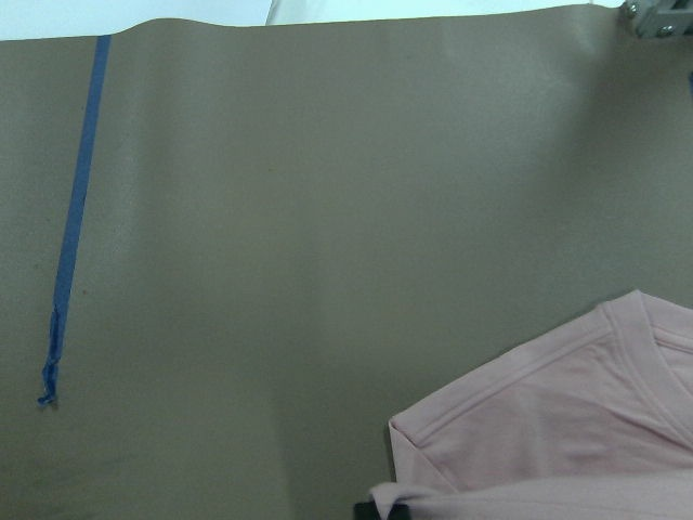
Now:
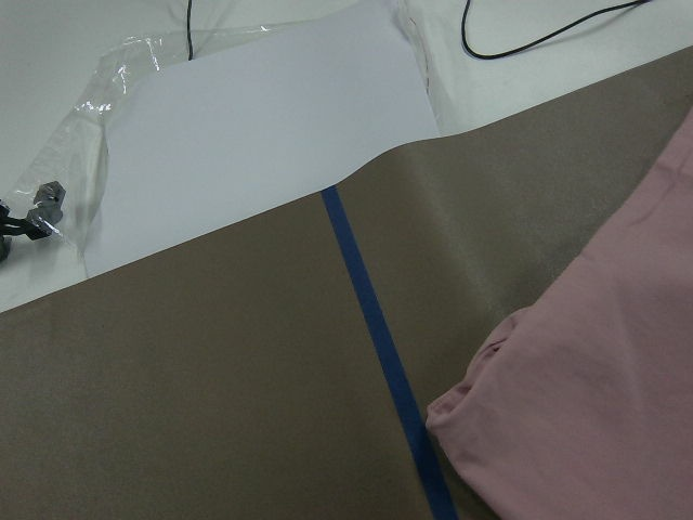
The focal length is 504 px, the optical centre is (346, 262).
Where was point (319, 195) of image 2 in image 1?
[95, 39]
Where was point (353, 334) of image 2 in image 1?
[63, 160]
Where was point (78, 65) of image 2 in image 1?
out of view
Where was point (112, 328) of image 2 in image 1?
out of view
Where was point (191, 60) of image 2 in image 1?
out of view
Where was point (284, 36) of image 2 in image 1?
out of view
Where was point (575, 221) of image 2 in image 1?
[268, 129]
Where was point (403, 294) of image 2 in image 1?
[114, 142]
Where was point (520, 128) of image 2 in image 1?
[276, 39]
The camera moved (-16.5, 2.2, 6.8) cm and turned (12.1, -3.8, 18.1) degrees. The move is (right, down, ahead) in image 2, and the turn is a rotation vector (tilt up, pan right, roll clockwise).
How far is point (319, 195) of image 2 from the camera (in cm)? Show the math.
In image 1: (95, 39)
Lens distortion: small
Without the rotation = (95, 39) rotated by (-12.1, 3.8, -18.1) degrees = (111, 235)
Disparity in x = 111 - 319 = -208 px
Pixels from centre = 111 - 346 = -235 px
Depth = (focal length × move right - pixels from centre × move ahead) / disparity = (504 × (-16.5) - (-235) × 6.8) / (-208) = (-8316 - (-1598)) / (-208) = -6718 / (-208) = 32.3 cm
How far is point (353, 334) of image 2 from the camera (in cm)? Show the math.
In image 1: (63, 160)
Lens distortion: small
Without the rotation = (63, 160) rotated by (-12.1, 3.8, -18.1) degrees = (105, 352)
Disparity in x = 105 - 353 = -248 px
Pixels from centre = 105 - 346 = -241 px
Depth = (focal length × move right - pixels from centre × move ahead) / disparity = (504 × (-16.5) - (-241) × 6.8) / (-248) = (-8316 - (-1638.8)) / (-248) = -6677.2 / (-248) = 26.9 cm
